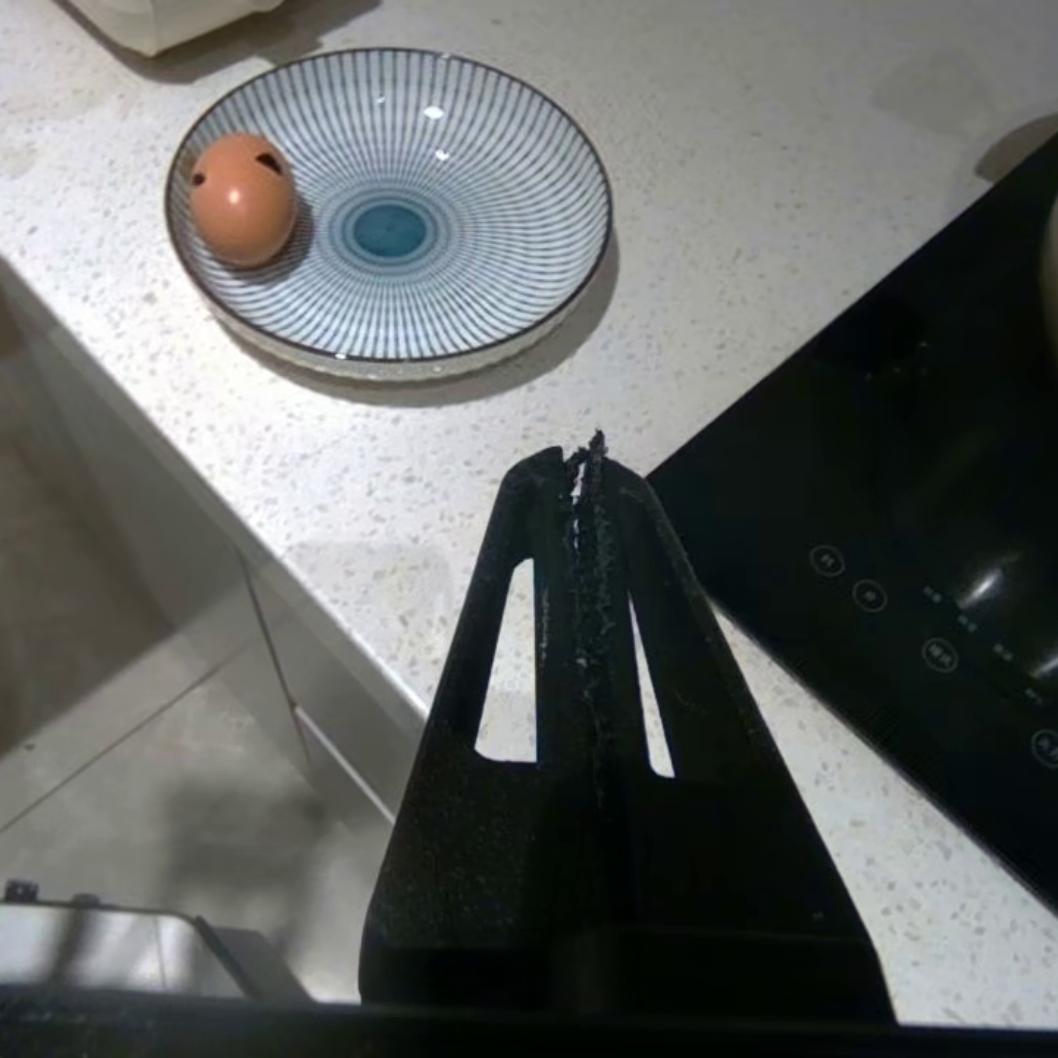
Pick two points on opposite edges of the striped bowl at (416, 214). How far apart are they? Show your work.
Actual size ≈ 17.9 cm
Endpoints: (168, 214), (610, 214)
Apparent size = 610 − 168 = 442 px
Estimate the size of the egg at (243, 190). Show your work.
Actual size ≈ 5.3 cm
Endpoints: (243, 134), (243, 266)
Apparent size = 266 − 134 = 132 px
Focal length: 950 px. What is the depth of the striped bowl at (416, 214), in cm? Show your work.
Distance = focal length × actual size ÷ apparent size = 950 × 17.9 ÷ 442 = 38.5 cm
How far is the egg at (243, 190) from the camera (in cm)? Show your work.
Distance = focal length × actual size ÷ apparent size = 950 × 5.3 ÷ 132 = 38.1 cm
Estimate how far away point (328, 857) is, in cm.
108.2
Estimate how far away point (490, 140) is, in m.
0.426
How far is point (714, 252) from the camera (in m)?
0.423
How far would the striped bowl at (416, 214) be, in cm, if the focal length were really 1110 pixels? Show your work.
Distance = focal length × actual size ÷ apparent size = 1110 × 17.9 ÷ 442 = 45.0 cm
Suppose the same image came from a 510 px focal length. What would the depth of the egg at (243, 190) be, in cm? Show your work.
Distance = focal length × actual size ÷ apparent size = 510 × 5.3 ÷ 132 = 20.5 cm
